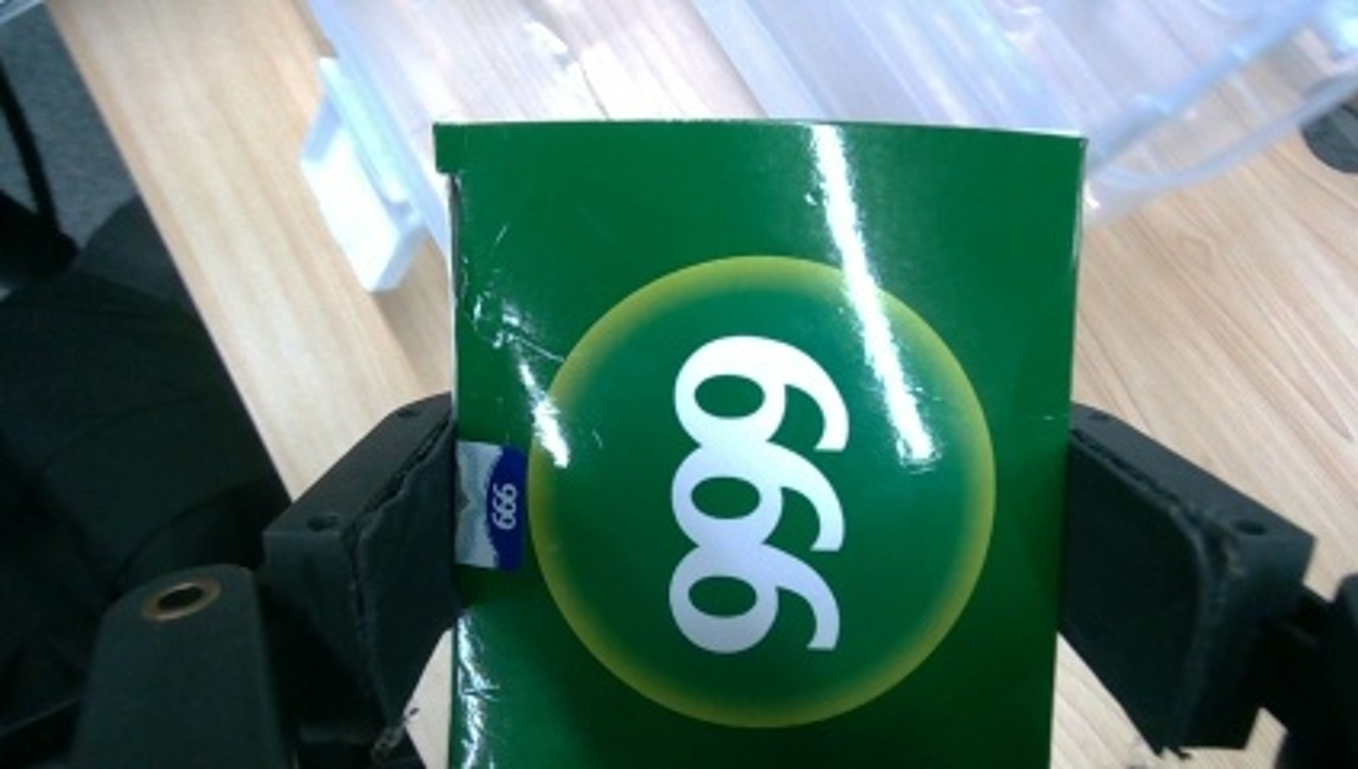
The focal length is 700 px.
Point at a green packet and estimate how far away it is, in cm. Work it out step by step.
Location: (767, 312)
Endpoints: (509, 445), (1063, 442)
Span in the image = √((1063 − 509)² + (445 − 442)²) = 554 px
Actual span ≈ 6.5 cm
Distance = focal length × actual span / span in the image = 700 × 6.5 / 554 = 8.2 cm
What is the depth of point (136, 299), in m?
0.393
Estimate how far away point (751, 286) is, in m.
0.079
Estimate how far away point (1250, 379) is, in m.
0.308
